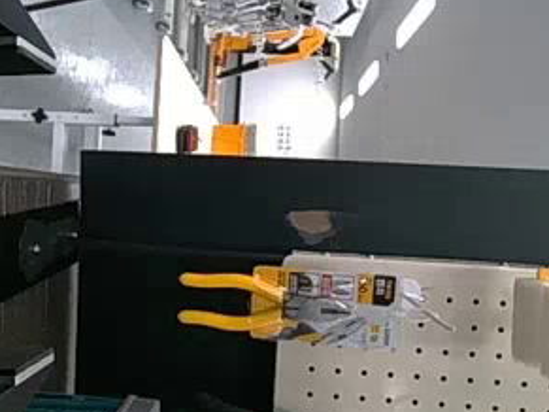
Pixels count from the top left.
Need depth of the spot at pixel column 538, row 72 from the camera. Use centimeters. It's roughly 243.6 cm from the lens.
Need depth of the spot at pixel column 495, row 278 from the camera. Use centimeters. It's roughly 46.5 cm from the lens.
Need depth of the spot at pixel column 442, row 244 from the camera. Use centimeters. It's roughly 50.1 cm from the lens.
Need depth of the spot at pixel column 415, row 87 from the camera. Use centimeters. It's roughly 417.0 cm from the lens.
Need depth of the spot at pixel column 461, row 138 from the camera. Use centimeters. It's roughly 318.4 cm from the lens.
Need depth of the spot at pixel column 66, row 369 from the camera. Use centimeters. It's roughly 51.1 cm from the lens.
